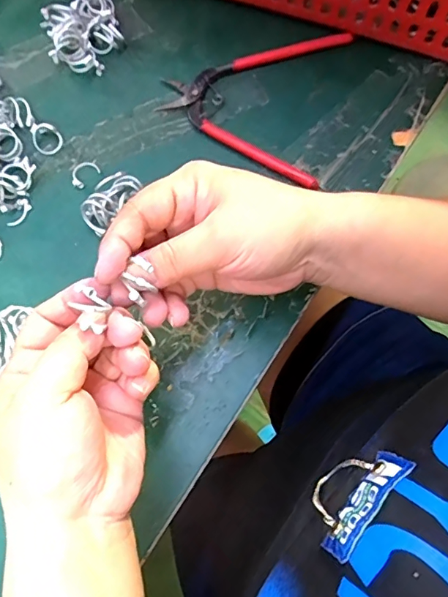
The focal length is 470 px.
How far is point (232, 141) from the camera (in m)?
0.373
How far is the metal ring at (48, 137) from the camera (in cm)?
36.6
